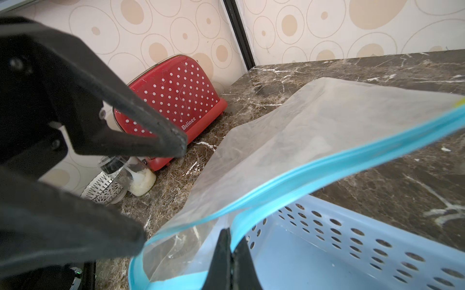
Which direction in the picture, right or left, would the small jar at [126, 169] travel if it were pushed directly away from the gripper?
Left.
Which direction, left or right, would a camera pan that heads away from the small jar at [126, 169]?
Right.
